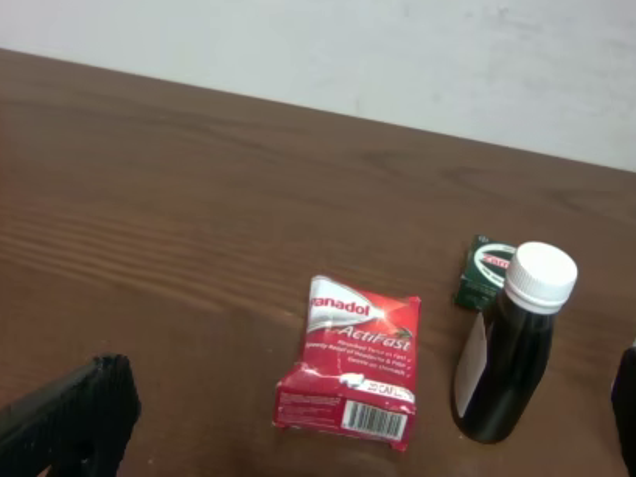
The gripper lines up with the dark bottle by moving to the right.
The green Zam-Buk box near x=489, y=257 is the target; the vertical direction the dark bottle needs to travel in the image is up.
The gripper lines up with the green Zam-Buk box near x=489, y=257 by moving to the right.
